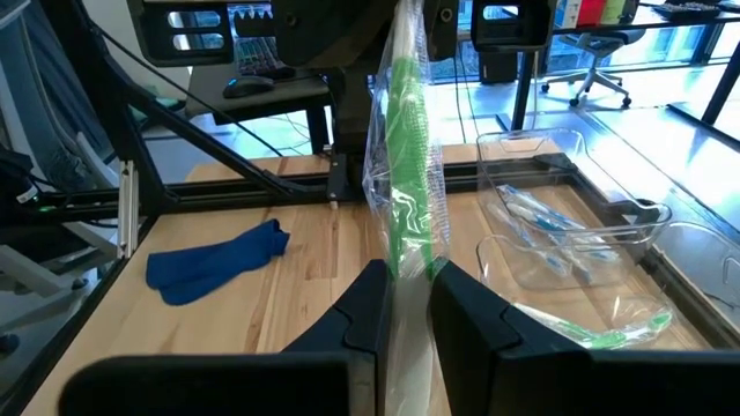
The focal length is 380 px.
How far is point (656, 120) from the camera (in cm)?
288.6
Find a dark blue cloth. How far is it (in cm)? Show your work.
Position in the image: (189, 272)
Opposite edges: (148, 284), (286, 245)
Size in pixels = sqrt((286 - 148)^2 + (284 - 245)^2) = 143 px
Real size: about 19.2 cm
Distance = focal length * real size / size in pixels = 380 * 19.2 / 143 = 51.0 cm
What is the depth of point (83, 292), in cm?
138.5
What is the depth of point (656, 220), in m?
0.486
